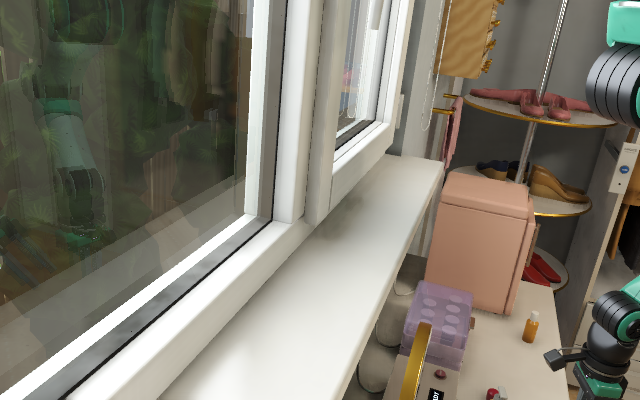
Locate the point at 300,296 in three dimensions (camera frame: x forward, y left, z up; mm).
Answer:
(638, 24, -120)

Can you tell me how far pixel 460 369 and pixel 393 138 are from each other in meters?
0.582

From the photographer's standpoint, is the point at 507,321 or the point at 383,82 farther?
the point at 507,321

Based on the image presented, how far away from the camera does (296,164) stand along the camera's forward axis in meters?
0.680

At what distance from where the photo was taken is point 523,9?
2488mm

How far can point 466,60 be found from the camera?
1485 mm

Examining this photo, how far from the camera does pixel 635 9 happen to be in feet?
1.979

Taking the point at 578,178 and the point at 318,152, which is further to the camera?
the point at 578,178

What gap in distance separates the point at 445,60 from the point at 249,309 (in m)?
1.142

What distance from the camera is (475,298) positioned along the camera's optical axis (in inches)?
59.68

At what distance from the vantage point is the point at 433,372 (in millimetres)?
1118

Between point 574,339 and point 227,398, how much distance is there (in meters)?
2.262

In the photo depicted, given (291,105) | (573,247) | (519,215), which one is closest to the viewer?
(291,105)

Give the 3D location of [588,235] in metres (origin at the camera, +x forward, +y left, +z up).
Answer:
(2.422, -1.265, -0.167)

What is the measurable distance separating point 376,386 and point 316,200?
2.094 ft

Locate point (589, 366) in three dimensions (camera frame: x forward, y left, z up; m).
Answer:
(0.818, -0.429, -0.265)

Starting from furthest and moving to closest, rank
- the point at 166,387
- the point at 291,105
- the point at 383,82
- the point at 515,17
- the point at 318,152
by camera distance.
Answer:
the point at 515,17, the point at 383,82, the point at 318,152, the point at 291,105, the point at 166,387

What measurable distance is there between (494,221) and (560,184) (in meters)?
1.151

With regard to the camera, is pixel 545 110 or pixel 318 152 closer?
pixel 318 152

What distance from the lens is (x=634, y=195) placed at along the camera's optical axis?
2099 millimetres

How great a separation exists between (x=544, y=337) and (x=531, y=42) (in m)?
1.641

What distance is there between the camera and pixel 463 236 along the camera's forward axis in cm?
146.8

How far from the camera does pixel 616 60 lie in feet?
2.077
